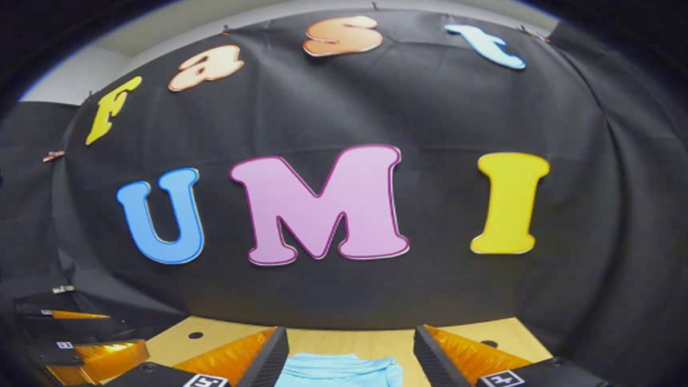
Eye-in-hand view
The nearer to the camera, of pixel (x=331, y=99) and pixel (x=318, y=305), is pixel (x=331, y=99).
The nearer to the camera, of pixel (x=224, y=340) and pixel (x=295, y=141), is pixel (x=295, y=141).
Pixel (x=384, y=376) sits 40.0 centimeters from the camera.
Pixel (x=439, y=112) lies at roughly 44.5 centimeters from the camera.
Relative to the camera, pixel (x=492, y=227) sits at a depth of 47.6 centimeters.
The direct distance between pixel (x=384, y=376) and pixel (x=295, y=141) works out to 62.7 centimeters.
